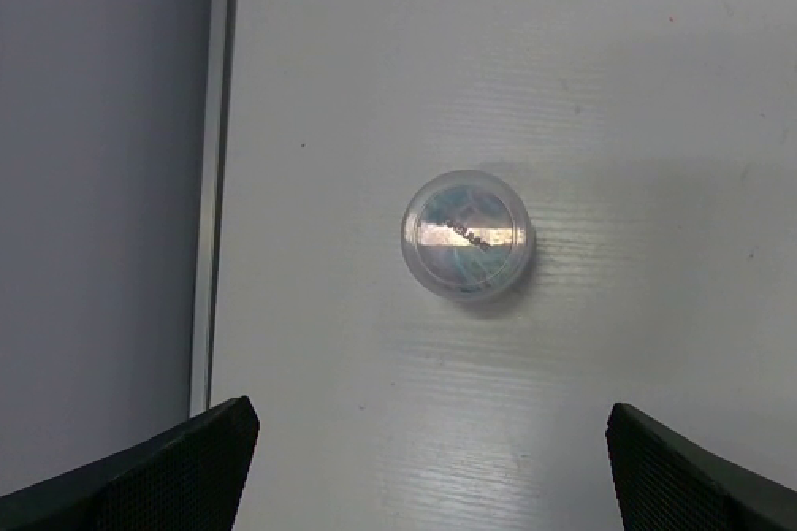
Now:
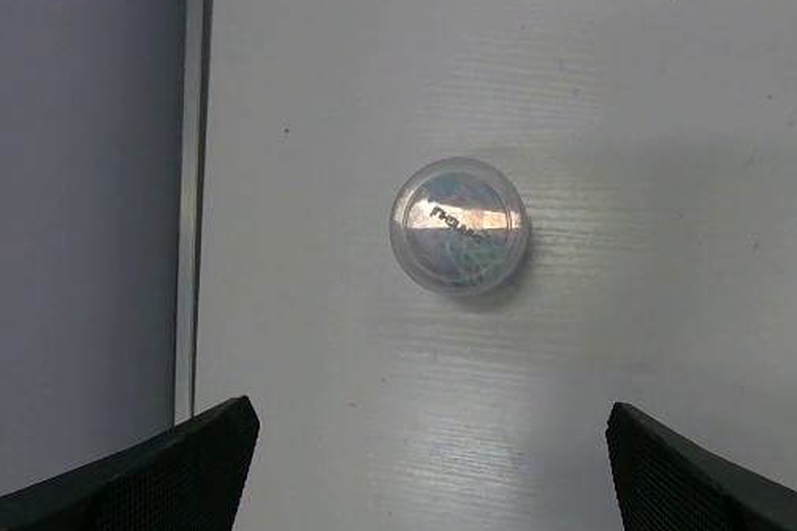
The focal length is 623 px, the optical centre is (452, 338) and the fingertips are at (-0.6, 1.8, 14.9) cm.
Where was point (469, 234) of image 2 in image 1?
[476, 241]
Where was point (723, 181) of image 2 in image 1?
[720, 195]
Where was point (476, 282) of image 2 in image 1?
[482, 288]
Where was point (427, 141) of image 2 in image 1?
[436, 155]
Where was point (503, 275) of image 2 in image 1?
[507, 281]
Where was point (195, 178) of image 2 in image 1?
[215, 187]
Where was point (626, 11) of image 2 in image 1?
[627, 35]
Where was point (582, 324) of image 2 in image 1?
[584, 331]
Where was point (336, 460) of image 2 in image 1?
[345, 462]
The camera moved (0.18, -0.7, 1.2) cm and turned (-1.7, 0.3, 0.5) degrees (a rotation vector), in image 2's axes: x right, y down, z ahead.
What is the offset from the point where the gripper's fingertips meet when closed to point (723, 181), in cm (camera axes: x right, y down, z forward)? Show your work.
Match in image 1: (720, 195)
Lens distortion: small
With the camera's turn undone = (720, 195) rotated by (1.7, -0.3, -0.5) degrees = (717, 173)
Shift in y = 173 - 181 = -8 px, too small to triangulate
Depth ≈ 29.5 cm
Right of the camera ≈ 13.0 cm
Down from the camera ≈ -7.5 cm
Offset = (right, down, depth) - fingertips = (13.0, -7.5, 29.5) - (-0.6, 1.8, 14.9) = (13.6, -9.3, 14.6) cm
Between the fingers? no
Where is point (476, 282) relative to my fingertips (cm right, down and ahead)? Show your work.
Match in image 1: (482, 288)
Lens distortion: small
With the camera's turn undone = (482, 288) rotated by (1.7, -0.3, -0.5) degrees = (478, 269)
Shift in y = 269 - 282 = -13 px
Pixels from centre = 269 - 338 = -69 px
Depth = (focal length * move down - pixels from centre * move ahead) / shift = (623 * (-0.7) - (-69) * 1.2) / (-13) = (-436.1 - (-82.8)) / (-13) = -353.3 / (-13) = 27.2 cm
Right of the camera = (x - centre x) * depth / focal length = (476 - 452) * 27.2 / 623 = 1.0 cm
Down from the camera = (y - centre y) * depth / focal length = (282 - 338) * 27.2 / 623 = -2.4 cm
Offset = (right, down, depth) - fingertips = (1.0, -2.4, 27.2) - (-0.6, 1.8, 14.9) = (1.6, -4.2, 12.3) cm
Between the fingers? no
